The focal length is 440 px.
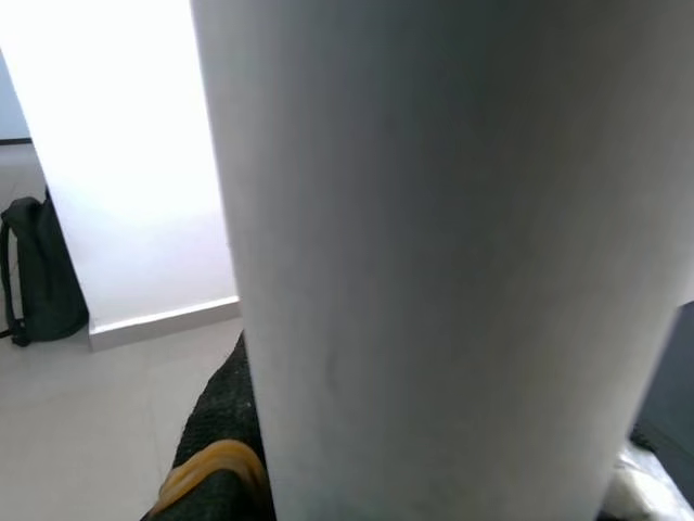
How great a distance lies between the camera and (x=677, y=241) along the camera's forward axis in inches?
1.86

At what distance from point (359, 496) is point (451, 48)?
5.6cm

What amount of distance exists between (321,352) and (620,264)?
35mm

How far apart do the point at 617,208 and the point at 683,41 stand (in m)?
0.01

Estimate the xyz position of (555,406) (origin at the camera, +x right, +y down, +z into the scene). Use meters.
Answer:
(0.026, 0.018, 0.053)

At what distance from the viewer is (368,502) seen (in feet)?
0.20

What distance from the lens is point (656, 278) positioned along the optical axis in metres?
0.05

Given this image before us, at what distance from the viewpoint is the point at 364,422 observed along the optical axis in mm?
55

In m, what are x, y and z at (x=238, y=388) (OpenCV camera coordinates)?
(-0.018, 0.021, 0.071)

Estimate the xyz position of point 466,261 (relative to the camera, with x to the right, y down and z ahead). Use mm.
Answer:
(13, 0, 46)

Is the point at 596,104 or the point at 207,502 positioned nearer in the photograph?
the point at 596,104

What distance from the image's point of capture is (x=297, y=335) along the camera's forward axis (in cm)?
5.5

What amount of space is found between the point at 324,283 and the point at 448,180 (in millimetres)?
18

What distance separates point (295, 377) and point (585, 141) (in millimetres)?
43

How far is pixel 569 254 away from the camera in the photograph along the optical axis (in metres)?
0.05

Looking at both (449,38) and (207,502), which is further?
(207,502)

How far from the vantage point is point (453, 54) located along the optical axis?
0.04 m

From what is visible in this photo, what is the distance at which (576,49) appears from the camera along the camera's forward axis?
3.8cm

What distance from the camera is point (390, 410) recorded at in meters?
0.05
